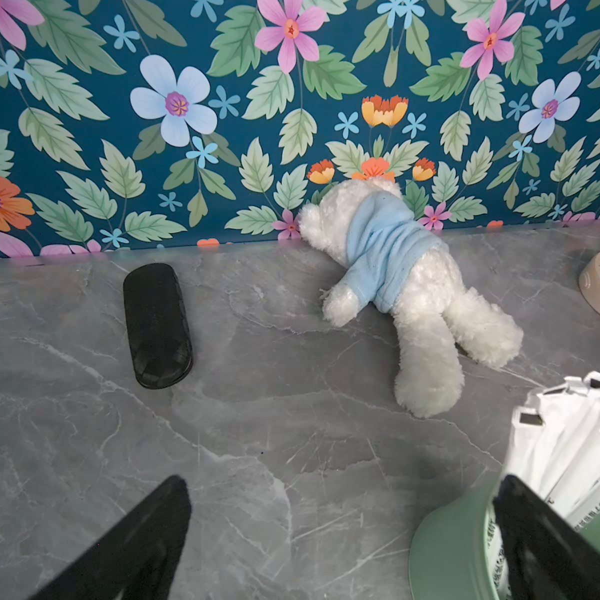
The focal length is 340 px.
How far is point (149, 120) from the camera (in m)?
0.381
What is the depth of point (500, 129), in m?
0.480
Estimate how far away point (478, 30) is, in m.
0.388
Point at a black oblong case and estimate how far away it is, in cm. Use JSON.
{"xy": [159, 332], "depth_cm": 37.1}
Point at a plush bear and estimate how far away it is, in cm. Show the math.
Position in the image: (402, 273)
Opposite edges: (320, 203), (460, 367)
Apparent span = sqrt((460 - 320)^2 + (367 - 203)^2) = 216 px
True span ≈ 25.4 cm
Distance = focal length * true span / apparent span = 340 * 25.4 / 216 = 40.0 cm
